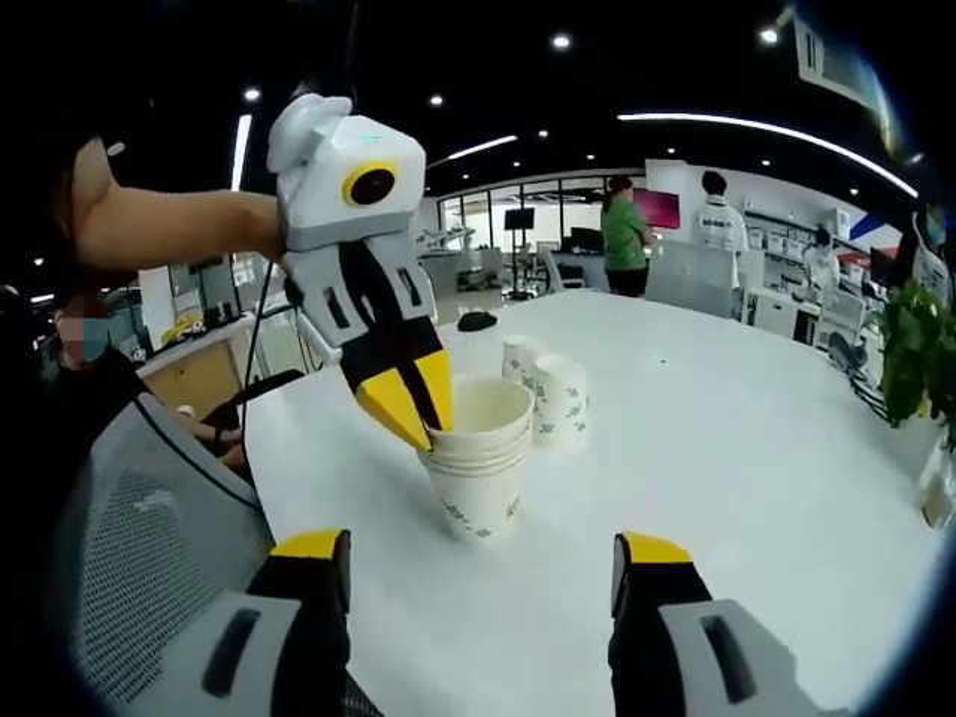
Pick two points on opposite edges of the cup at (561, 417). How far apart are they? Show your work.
Real size: about 9.6 cm
Edges: (561, 357), (561, 451)
Apparent size = 451 - 357 = 94 px
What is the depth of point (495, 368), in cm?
51.7
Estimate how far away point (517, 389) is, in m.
0.206
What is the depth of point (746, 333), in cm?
68.0
